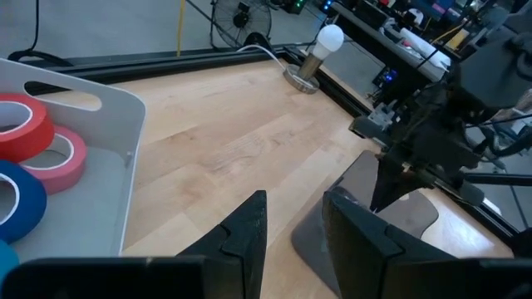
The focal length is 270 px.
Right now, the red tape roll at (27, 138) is 0.228 m from the gripper tips.
